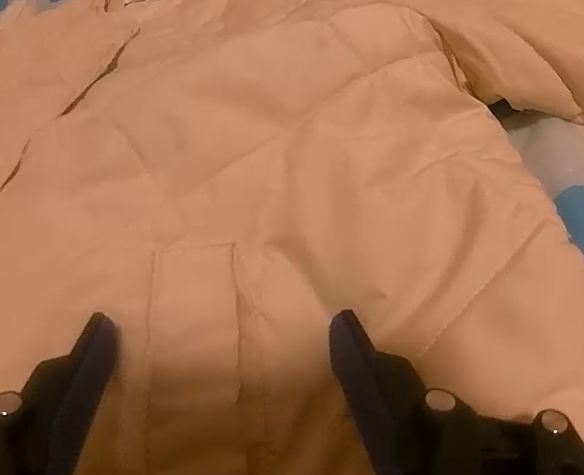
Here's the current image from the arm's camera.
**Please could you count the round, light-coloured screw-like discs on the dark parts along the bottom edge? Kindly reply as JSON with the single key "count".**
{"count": 3}

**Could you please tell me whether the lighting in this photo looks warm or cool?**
The lighting looks warm, giving most of the scene an orange-tan tint.

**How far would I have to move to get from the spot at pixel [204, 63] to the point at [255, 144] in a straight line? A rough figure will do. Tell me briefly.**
Roughly 5 centimetres.

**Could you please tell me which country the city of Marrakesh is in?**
Marrakesh is in Morocco.

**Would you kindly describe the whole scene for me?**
A tan or peach-coloured padded garment, which looks like a jacket, is spread out and fills most of the view, with seams and creases across it. Small patches of a blue and pale surface show at the edges. Dark gripper parts reach in from the bottom of the picture.

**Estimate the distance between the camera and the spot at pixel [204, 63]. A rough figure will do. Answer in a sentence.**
That's 17 centimetres.

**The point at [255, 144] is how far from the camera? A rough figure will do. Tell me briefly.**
Approximately 15 centimetres.

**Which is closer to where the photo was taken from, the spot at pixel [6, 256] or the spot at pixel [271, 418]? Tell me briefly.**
Closer: the spot at pixel [271, 418]

